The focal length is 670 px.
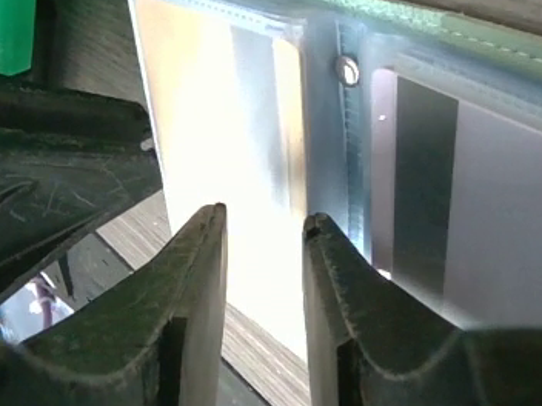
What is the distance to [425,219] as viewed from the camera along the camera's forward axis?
4.71 inches

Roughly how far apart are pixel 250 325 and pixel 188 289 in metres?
0.14

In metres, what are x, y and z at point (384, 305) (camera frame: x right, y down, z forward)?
(0.015, 0.014, 0.091)

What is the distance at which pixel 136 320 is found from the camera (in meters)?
0.09

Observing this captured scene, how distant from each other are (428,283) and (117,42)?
0.14 m

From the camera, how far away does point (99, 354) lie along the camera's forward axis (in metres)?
0.07

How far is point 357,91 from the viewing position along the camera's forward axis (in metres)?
0.12

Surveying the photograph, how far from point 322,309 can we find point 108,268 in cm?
26.6

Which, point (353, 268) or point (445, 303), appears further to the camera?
point (445, 303)

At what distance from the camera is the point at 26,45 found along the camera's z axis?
208 mm

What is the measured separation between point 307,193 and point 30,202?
80mm

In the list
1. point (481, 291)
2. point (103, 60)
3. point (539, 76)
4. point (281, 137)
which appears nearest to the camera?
point (539, 76)

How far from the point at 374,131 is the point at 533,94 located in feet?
0.11

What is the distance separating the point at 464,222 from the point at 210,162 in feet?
0.24

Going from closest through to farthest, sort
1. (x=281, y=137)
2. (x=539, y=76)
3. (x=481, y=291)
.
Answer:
(x=539, y=76)
(x=481, y=291)
(x=281, y=137)

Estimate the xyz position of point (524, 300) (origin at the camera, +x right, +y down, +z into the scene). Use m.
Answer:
(0.042, 0.016, 0.111)

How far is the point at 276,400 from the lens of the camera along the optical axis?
9.57 inches

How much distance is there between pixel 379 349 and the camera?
74 millimetres

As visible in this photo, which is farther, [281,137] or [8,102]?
[8,102]

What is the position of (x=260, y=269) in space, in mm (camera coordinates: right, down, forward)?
(-2, 17, 172)

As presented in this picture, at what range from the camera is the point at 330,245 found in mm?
118

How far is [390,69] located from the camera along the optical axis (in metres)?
0.11

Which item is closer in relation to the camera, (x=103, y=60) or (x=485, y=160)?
(x=485, y=160)
